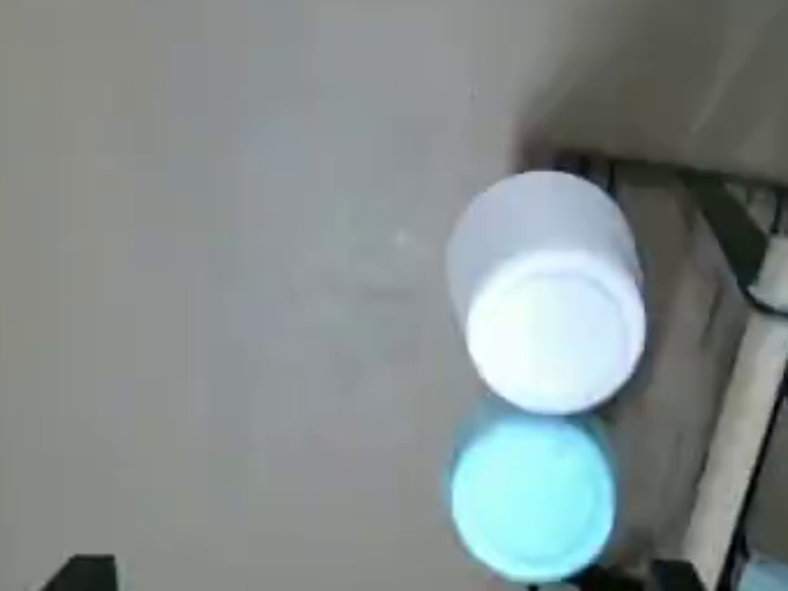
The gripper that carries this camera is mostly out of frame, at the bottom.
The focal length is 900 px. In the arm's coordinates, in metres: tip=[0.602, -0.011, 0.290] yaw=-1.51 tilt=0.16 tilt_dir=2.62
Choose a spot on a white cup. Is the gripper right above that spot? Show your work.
White cup: pixel (552, 293)
Going straight down, the gripper lands at: (455, 327)
Error right in the picture ≈ 0.031 m
Error up in the picture ≈ 0.013 m
Picture right, in the arm's axes = (cos(yaw), sin(yaw)) = (cos(-1.51), sin(-1.51)) = (0.061, -0.998)
Picture up, in the arm's axes = (-sin(yaw), cos(yaw)) = (0.998, 0.061)
Move = error right × picture right + error up × picture up = 0.031 × (0.061, -0.998) + 0.013 × (0.998, 0.061) = (0.015, -0.030) m
New position = tip + move = (0.602, -0.011) + (0.015, -0.030) = (0.617, -0.041) m
Distance to move = √(0.015² + (-0.030)²) = 0.034 m
Lined up (within 0.02 m)? 0.034 ≥ 0.02, so no
